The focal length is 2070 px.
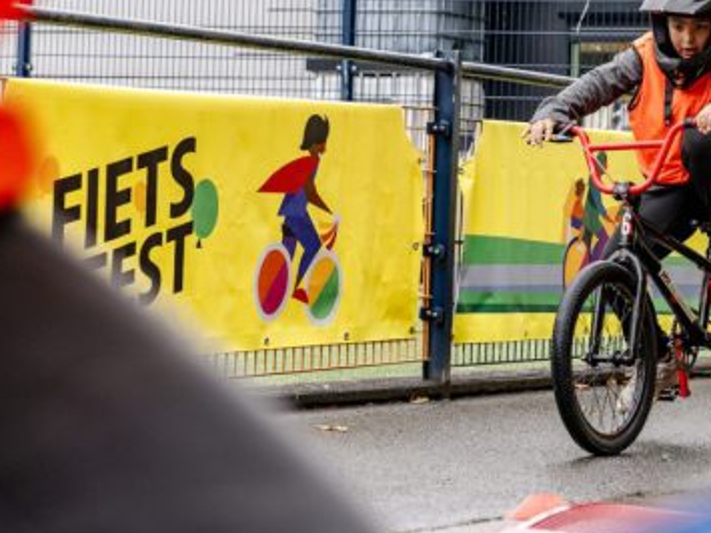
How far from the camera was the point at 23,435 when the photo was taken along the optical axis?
100 centimetres

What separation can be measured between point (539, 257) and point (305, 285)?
6.45 feet

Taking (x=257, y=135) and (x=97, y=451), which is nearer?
(x=97, y=451)

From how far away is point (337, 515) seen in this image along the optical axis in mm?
1077

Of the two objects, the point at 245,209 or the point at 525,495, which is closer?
the point at 525,495

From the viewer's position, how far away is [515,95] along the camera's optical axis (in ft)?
35.1

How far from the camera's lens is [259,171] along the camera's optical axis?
816cm

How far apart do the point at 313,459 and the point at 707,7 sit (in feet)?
22.4

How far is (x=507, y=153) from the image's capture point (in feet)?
32.2

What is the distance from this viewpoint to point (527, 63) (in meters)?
14.4

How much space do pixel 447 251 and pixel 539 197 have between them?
722mm

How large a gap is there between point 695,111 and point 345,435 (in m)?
1.84

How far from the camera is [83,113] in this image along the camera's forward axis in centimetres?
717

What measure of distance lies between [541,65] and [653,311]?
22.3 ft

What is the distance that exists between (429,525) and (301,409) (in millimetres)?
2844

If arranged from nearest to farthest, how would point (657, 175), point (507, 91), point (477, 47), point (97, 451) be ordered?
point (97, 451)
point (657, 175)
point (507, 91)
point (477, 47)

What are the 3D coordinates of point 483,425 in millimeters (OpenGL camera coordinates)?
(522, -649, -8436)

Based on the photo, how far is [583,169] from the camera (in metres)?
10.3

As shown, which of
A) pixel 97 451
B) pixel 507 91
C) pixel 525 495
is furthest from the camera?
pixel 507 91

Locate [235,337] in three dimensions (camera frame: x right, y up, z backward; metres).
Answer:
(-0.46, -0.27, -8.08)

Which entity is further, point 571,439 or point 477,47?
point 477,47

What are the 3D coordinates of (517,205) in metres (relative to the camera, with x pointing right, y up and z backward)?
(0.78, 0.29, -9.90)

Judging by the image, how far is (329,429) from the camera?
803 cm
